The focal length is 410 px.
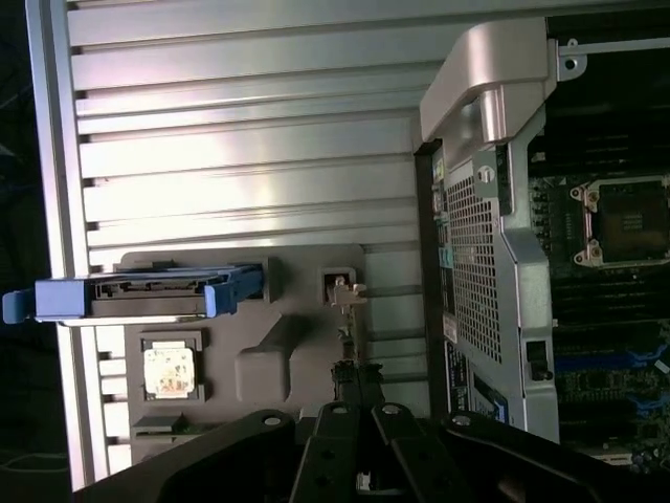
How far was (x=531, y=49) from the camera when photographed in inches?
7.77

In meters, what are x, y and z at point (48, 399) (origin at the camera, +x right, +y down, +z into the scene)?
(-0.842, 0.423, 1.203)

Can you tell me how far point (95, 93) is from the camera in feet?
1.228

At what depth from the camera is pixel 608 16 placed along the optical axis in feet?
0.644

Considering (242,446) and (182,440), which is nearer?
(242,446)

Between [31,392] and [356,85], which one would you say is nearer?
[356,85]

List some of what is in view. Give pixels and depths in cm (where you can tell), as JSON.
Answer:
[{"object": "blue caddy", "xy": [147, 294], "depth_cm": 21.9}, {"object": "gpu", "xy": [344, 321]}]

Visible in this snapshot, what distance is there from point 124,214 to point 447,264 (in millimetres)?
290

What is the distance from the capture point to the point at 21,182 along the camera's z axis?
46.66 inches

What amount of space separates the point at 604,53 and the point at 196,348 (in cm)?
34.8

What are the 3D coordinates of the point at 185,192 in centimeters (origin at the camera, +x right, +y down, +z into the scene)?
(-13.5, -5.8, 37.4)

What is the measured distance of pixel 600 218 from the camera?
13.60 inches

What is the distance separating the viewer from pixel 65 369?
14.88 inches

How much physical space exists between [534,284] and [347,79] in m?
0.253

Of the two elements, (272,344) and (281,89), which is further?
(281,89)

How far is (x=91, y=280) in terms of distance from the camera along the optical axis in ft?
0.727

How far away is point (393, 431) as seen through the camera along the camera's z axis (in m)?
0.097

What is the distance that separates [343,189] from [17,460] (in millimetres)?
1451
